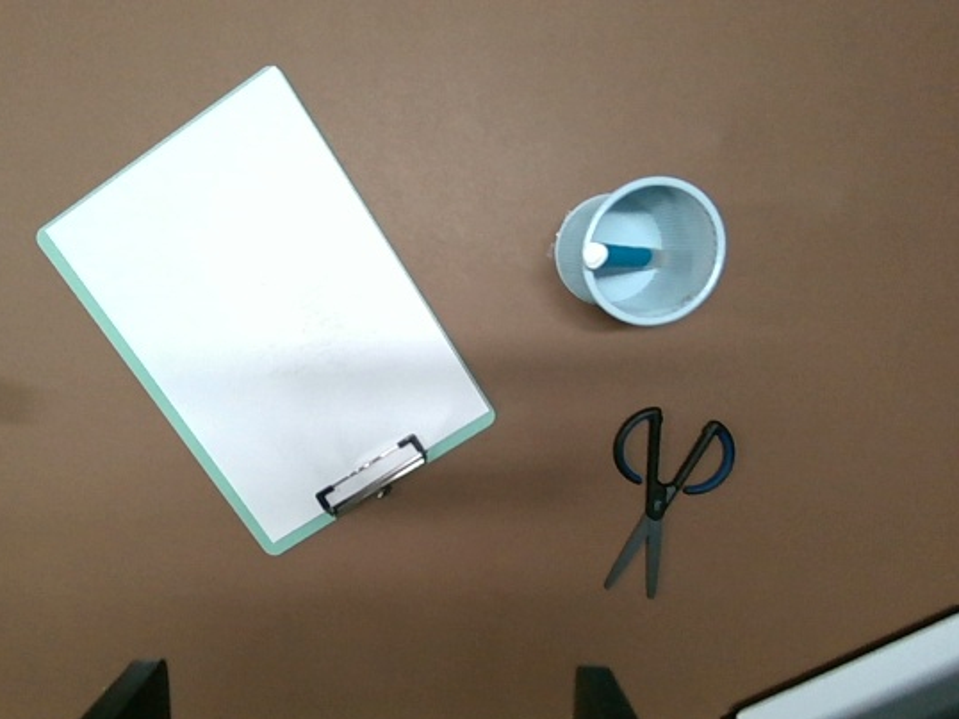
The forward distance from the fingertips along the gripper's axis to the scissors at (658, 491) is 0.395 m.
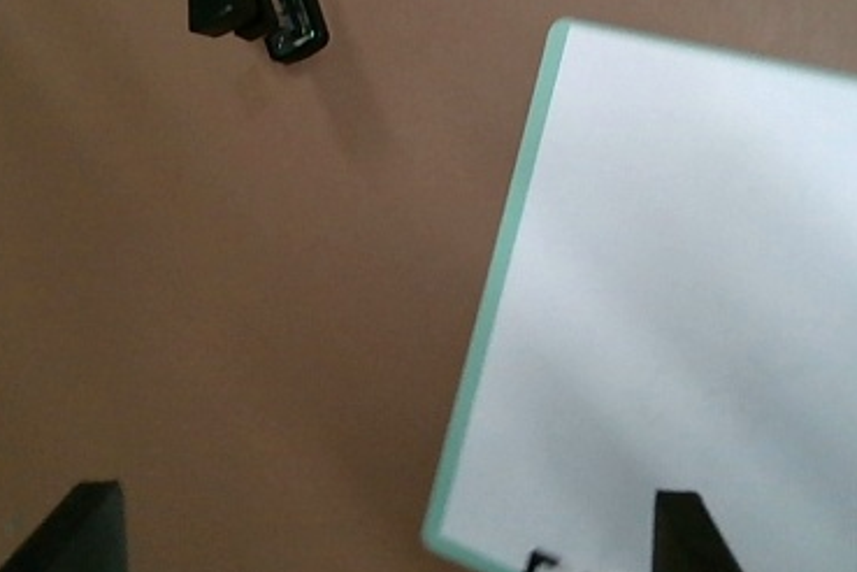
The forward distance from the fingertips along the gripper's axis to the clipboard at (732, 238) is 0.289 m.
